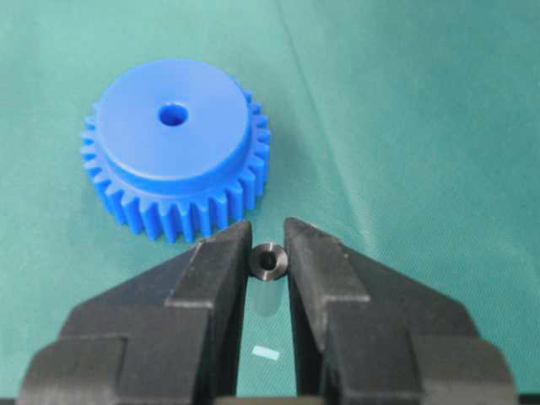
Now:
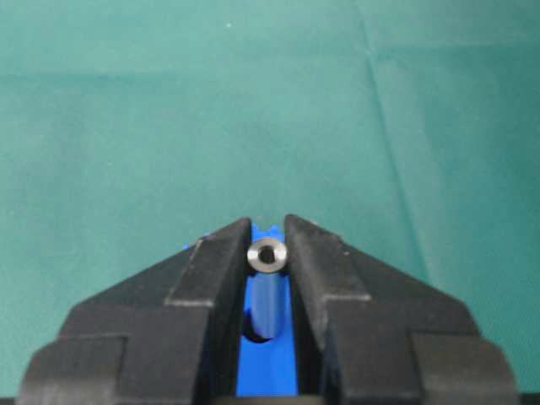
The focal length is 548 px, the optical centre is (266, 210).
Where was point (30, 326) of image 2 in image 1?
[12, 143]
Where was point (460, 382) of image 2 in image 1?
on the gripper
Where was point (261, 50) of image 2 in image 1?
out of view
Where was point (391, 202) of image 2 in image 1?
[288, 41]
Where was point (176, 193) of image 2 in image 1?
[119, 48]
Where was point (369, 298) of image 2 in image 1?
on the gripper
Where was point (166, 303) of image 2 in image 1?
on the gripper
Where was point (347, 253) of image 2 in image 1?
on the gripper
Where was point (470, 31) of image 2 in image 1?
out of view
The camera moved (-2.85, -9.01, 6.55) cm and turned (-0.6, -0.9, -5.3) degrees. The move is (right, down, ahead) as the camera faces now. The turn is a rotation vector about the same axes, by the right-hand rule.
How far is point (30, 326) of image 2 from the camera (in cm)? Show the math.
In image 1: (12, 143)
Lens distortion: small
With the camera's turn undone = (12, 143) rotated by (0.6, 0.9, 5.3) degrees = (29, 115)
Shift in y = 115 − 326 = -211 px
Pixels from centre = 115 − 210 = -95 px
Depth = (focal length × move down − pixels from centre × move ahead) / shift = (548 × (-9.01) − (-95) × 6.55) / (-211) = (-4937.48 − (-622.25)) / (-211) = -4315.23 / (-211) = 20.5 cm
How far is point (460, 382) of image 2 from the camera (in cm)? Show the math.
In image 1: it moves with the camera, so can't triangulate
Estimated depth ≈ 7.3 cm
